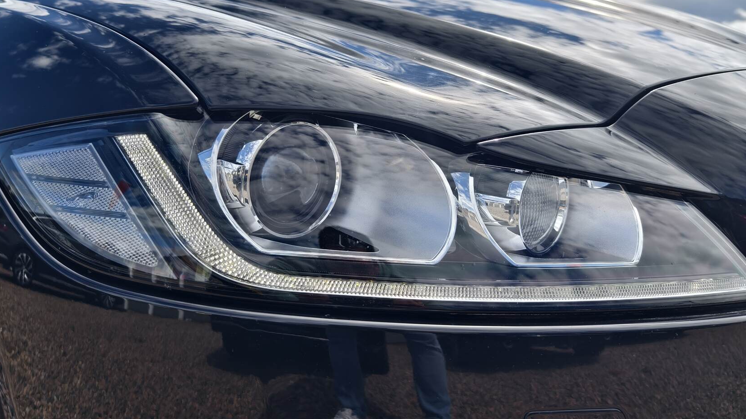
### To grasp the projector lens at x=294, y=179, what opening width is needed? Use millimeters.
75 mm

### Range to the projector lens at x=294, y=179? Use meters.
0.835 m

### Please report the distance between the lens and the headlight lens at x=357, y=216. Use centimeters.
83.5 cm

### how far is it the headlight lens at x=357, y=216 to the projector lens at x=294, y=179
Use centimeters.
6.1 cm

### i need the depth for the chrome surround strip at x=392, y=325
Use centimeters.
79.4 cm

